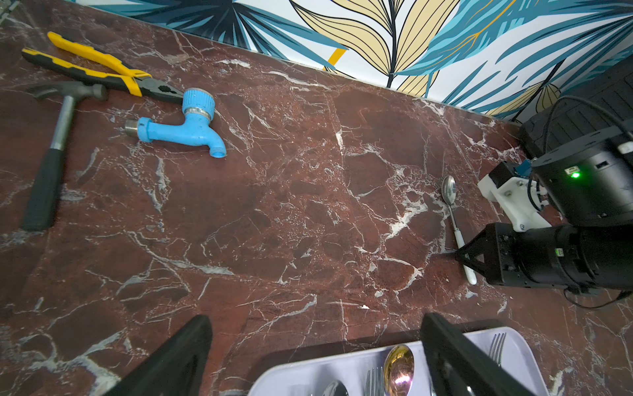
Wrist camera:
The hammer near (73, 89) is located 37.0 centimeters from the end effector's fingertips.
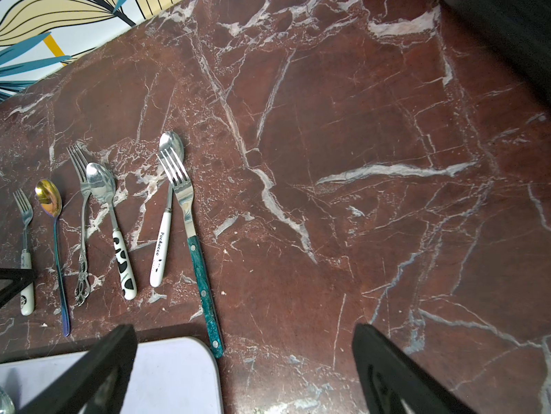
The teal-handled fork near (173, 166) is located 23.0 centimeters from the end effector's fingertips.
